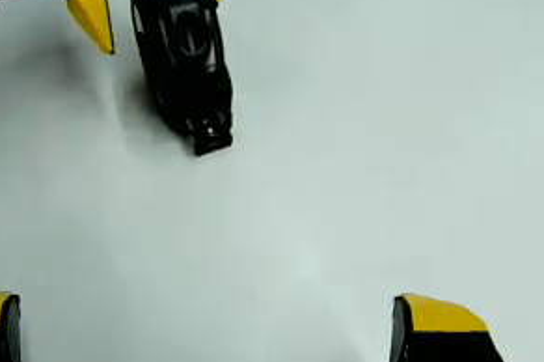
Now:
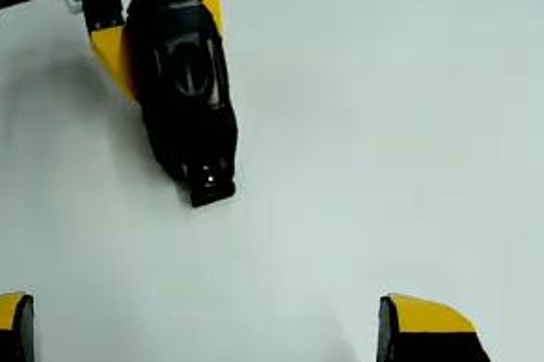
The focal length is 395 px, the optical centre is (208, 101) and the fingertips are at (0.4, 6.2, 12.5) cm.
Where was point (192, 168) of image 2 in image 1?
[194, 122]
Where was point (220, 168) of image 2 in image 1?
[218, 121]
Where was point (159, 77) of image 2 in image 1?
[164, 42]
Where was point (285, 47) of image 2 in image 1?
[274, 23]
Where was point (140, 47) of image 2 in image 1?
[147, 18]
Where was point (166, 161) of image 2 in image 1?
[170, 117]
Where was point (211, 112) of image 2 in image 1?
[208, 73]
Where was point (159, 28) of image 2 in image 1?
[162, 0]
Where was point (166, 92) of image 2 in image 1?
[171, 55]
